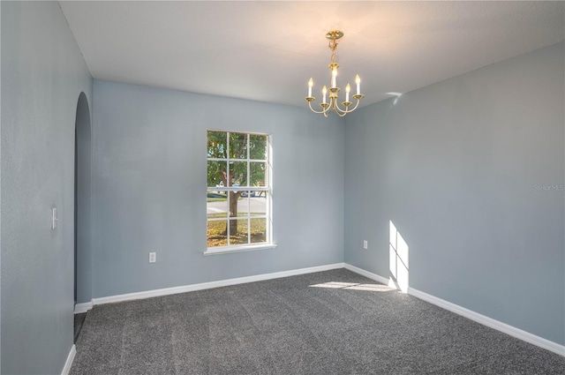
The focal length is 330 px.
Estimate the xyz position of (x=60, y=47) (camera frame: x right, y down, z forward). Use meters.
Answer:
(-1.45, -0.92, 2.13)

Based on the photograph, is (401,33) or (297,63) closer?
(401,33)

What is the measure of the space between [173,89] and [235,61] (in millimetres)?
1246

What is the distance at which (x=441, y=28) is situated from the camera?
235 cm

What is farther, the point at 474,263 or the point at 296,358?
the point at 474,263

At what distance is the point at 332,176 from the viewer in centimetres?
499

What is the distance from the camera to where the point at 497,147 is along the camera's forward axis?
3.02 metres

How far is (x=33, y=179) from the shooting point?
5.20ft

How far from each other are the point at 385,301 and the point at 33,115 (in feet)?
11.7

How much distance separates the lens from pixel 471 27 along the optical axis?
233 centimetres

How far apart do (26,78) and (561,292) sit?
3.80 meters

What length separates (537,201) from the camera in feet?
8.97

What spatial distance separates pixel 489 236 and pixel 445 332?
3.27 feet

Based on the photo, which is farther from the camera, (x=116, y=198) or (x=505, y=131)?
(x=116, y=198)

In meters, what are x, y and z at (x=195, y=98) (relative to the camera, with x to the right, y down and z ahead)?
(-1.07, -1.10, 4.01)

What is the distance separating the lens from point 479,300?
10.4ft

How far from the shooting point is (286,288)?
4.07 metres

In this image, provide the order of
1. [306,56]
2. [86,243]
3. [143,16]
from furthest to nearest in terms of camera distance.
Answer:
[86,243], [306,56], [143,16]

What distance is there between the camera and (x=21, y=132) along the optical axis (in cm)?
143

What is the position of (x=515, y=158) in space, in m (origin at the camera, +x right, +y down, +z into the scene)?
(2.06, -0.26, 2.88)

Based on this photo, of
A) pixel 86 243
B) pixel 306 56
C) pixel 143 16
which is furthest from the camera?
pixel 86 243

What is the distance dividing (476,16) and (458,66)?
984 mm

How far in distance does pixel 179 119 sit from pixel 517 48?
3.43m
